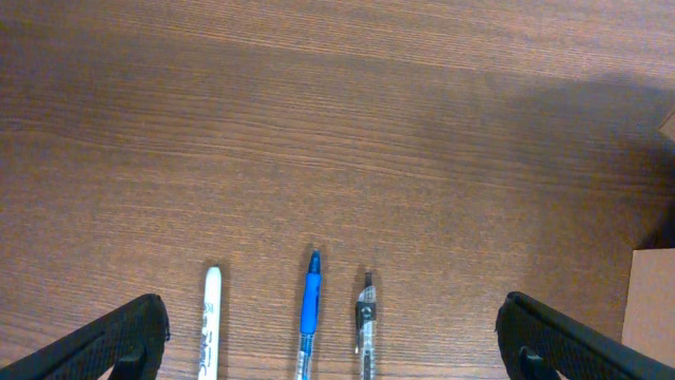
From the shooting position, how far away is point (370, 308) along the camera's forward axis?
0.24 m

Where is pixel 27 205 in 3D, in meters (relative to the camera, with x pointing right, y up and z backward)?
(-0.238, -0.011, -0.260)

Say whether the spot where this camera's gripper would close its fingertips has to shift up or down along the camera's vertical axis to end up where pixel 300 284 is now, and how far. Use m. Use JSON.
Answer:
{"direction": "down", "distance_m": 0.035}

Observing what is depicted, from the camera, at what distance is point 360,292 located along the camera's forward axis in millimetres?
254

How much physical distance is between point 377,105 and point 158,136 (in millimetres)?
181

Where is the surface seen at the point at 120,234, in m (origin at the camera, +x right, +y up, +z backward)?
(-0.165, -0.033, -0.257)

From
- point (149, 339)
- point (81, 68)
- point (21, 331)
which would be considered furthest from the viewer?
point (81, 68)

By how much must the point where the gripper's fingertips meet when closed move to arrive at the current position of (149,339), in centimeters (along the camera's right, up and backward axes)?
(-4.7, -0.4, 0.9)

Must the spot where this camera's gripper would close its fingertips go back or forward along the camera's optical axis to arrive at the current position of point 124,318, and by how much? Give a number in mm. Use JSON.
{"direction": "back", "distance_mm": 18}

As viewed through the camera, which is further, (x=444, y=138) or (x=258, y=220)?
(x=444, y=138)

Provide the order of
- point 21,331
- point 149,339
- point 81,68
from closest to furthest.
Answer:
point 149,339
point 21,331
point 81,68

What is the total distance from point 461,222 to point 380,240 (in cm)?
6.6

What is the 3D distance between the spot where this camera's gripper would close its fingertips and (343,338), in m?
0.17

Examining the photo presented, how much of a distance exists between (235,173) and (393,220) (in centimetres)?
13.0

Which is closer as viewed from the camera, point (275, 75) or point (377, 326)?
point (377, 326)

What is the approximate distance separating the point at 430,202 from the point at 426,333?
0.321 ft

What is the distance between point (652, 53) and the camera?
0.31 meters

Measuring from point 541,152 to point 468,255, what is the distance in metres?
0.11

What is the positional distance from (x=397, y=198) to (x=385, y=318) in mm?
90

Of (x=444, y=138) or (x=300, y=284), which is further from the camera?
(x=444, y=138)

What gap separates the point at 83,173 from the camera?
0.27 m

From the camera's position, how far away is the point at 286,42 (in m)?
0.30

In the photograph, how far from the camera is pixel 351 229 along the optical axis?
0.26 m

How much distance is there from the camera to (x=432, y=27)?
12.21 inches

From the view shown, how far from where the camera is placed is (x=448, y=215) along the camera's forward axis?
0.884 feet

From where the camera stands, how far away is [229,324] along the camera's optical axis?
0.24 m

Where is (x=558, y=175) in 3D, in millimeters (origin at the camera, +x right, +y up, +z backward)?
(182, 13, -280)
